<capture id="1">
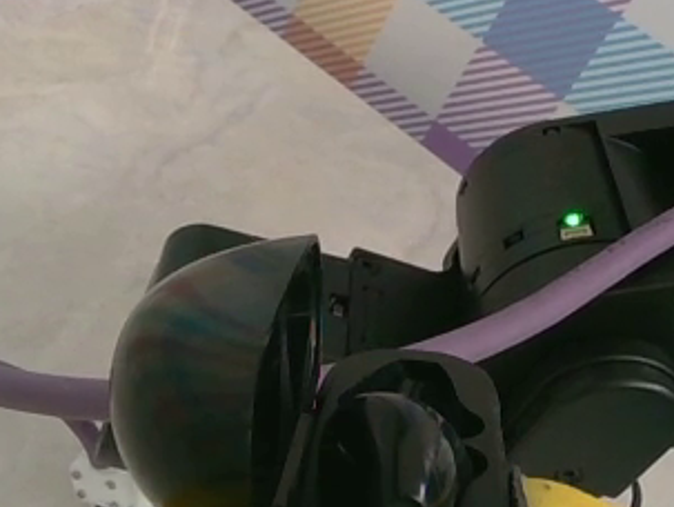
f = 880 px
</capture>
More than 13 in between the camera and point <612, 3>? Yes
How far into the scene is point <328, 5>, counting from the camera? 32.3 in
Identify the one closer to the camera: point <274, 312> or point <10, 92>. Point <274, 312>
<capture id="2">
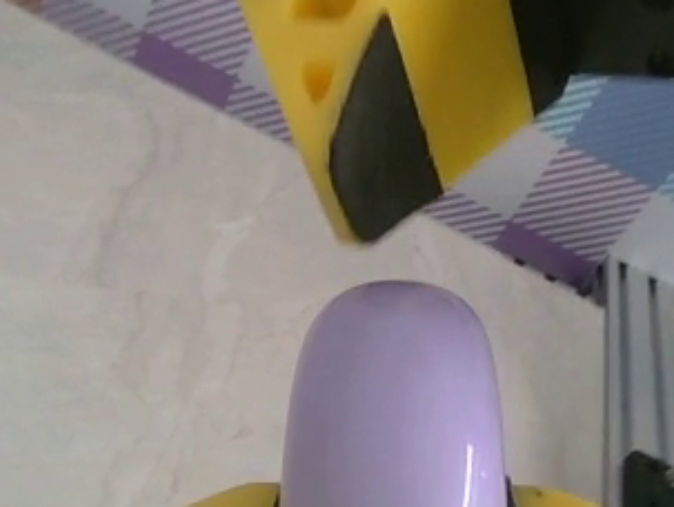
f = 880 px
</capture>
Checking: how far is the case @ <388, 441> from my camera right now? 2.7 in
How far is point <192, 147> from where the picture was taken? 24.8 in
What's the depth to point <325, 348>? 3.0 in
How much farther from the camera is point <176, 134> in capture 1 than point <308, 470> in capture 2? 21.4 in
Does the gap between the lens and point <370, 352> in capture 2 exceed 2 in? Yes
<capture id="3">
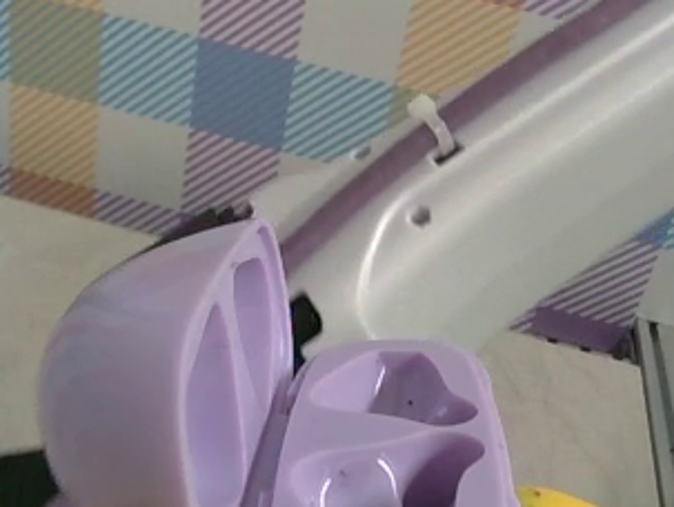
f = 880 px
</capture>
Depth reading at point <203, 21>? 29.7 in
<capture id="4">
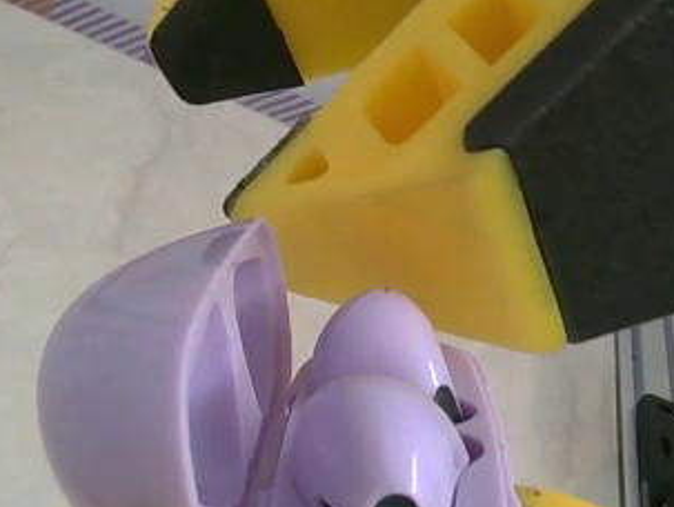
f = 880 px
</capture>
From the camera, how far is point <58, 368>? 2.6 in
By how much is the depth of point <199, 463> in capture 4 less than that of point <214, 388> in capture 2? 16.9 in
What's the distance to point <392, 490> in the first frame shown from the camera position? 2.7 in
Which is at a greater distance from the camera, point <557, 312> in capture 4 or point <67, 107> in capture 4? Point <67, 107> in capture 4
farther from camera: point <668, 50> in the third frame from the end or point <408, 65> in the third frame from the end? Point <668, 50> in the third frame from the end
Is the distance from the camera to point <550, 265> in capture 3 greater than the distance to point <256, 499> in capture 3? Yes
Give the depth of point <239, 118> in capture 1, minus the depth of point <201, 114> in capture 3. -5.4 in
